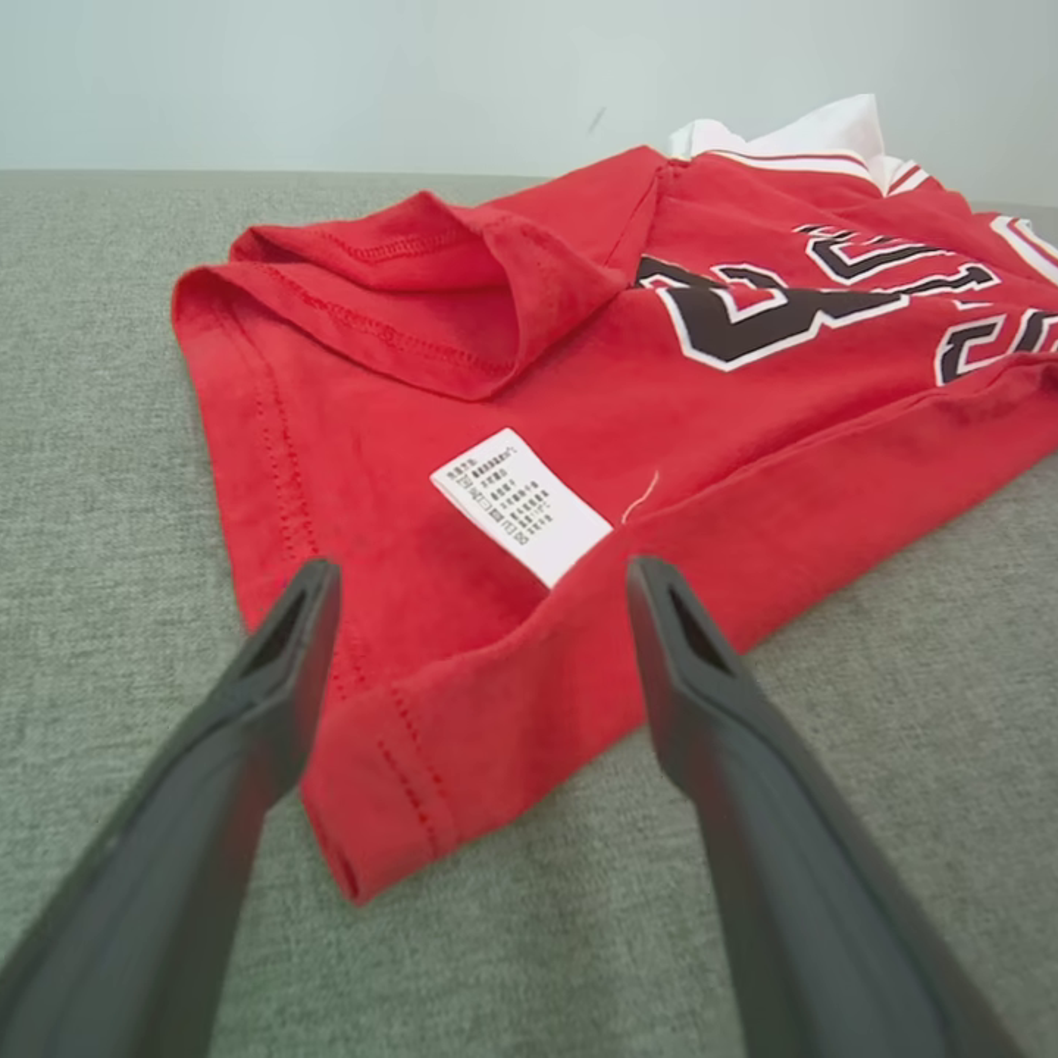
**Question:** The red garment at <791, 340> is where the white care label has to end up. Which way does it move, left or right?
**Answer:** right

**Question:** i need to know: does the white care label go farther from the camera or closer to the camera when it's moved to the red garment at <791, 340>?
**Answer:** farther

